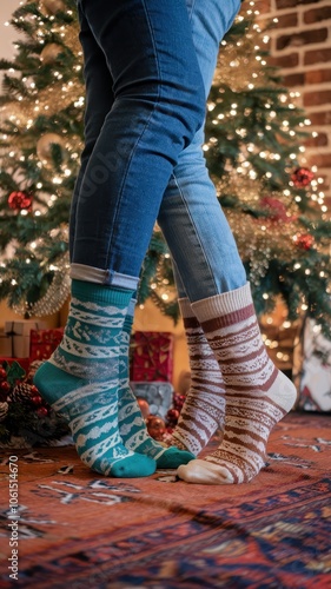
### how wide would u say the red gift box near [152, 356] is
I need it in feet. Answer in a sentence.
I'd estimate 0.4 feet.

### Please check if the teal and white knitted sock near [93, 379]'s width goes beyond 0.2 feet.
yes

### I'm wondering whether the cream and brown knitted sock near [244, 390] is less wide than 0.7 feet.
yes

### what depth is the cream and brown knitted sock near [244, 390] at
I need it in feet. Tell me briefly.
Close to 6.0 feet.

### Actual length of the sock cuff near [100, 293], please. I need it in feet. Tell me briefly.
0.3 feet end to end.

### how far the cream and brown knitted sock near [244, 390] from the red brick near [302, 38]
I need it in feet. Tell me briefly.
About 7.3 feet apart.

